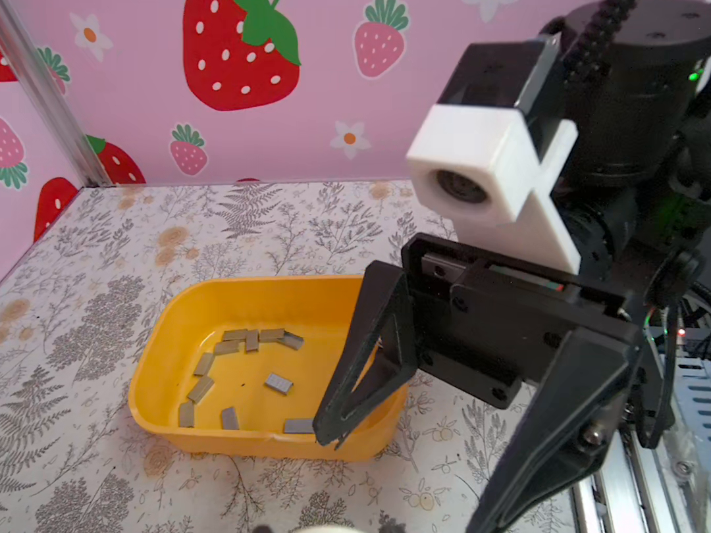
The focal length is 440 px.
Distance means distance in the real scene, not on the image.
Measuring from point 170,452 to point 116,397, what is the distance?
9.9cm

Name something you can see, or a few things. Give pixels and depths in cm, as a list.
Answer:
- staples (278,382): 43.0 cm
- yellow tray (250,446): 35.6 cm

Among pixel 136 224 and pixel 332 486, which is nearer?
pixel 332 486

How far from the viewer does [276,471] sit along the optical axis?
14.90 inches

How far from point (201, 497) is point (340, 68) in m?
0.522

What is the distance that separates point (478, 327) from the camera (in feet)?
0.655

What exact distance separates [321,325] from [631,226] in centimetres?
30.4

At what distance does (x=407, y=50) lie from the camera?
1.956 feet

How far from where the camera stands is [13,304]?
0.568m

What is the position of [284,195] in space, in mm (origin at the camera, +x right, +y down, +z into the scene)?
(-110, -97, 663)

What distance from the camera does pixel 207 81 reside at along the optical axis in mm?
662

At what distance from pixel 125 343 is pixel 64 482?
0.150m

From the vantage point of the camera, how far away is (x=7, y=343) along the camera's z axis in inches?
20.51

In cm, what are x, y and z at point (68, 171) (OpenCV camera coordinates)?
(-50.9, -15.5, 76.0)

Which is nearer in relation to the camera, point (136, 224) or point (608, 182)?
point (608, 182)

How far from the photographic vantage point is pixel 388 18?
0.575m

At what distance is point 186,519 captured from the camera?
0.357m

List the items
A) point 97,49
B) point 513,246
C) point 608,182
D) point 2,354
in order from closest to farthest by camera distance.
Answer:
1. point 513,246
2. point 608,182
3. point 2,354
4. point 97,49
